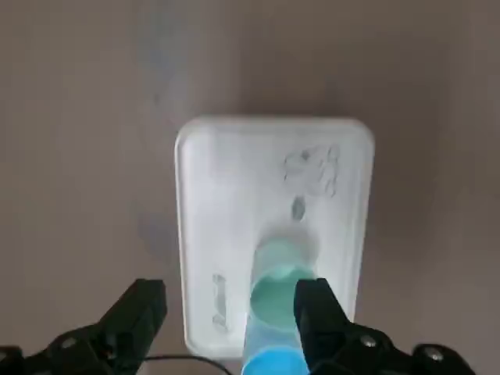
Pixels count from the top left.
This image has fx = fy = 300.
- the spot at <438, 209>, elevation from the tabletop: 0.000 m.
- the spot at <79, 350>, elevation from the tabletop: 0.265 m.
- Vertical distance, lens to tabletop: 0.340 m.
